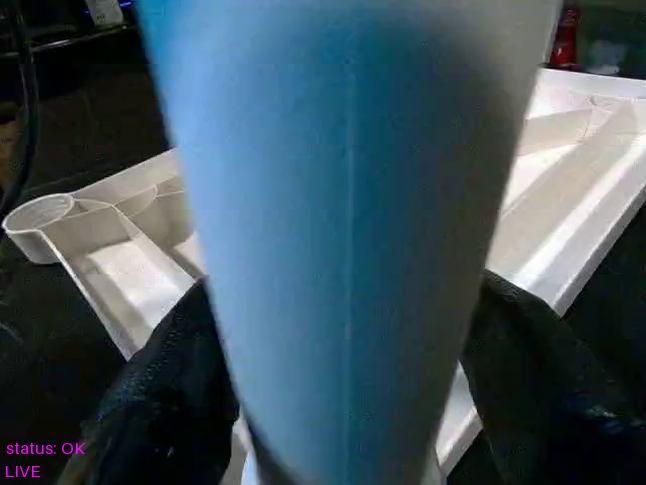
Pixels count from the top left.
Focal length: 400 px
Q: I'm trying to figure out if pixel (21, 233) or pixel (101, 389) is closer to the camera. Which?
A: pixel (101, 389)
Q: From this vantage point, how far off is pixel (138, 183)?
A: About 14.8 inches from the camera.
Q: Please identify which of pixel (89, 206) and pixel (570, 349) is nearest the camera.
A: Pixel (570, 349) is closer to the camera.
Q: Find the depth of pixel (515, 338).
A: It's about 2.9 inches away.
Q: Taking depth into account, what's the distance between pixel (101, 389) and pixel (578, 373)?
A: approx 10.9 inches
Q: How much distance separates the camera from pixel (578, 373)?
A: Estimated at 2.5 inches.
